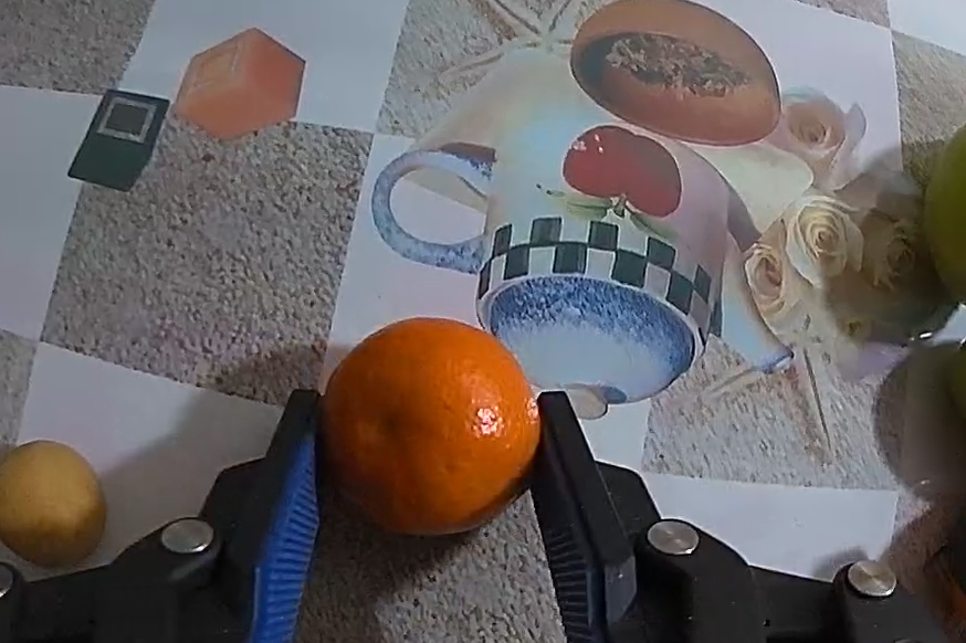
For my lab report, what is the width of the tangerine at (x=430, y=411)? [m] About 0.04 meters.
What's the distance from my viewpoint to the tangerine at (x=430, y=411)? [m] About 0.10 meters.
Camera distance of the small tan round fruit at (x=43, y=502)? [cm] About 11 centimeters.
